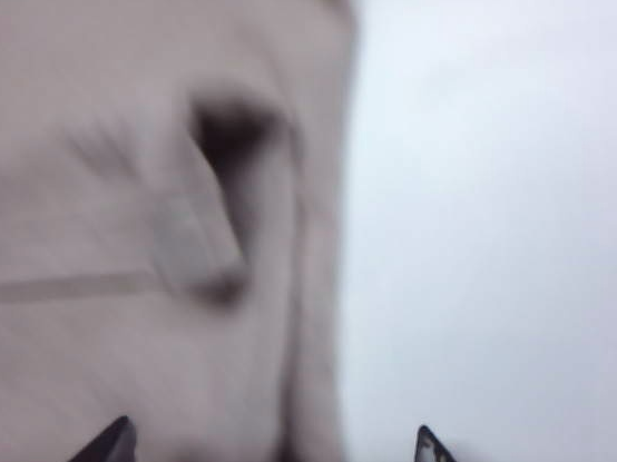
- Estimate how far from the lens the surface at (90, 346) is. [cm] Just the number.
= 16.2
- From the camera's viewpoint, is the surface at (227, 408) closer in than the surface at (591, 396)?
= no
- The surface at (439, 414) is how far from the camera (cm)? Just the number.
= 11.1
- Let me know the depth of the surface at (183, 449). [cm] Just the number.
= 14.2
- Is the surface at (246, 42) less than 6.2 cm away from where the picture was taken?
= no
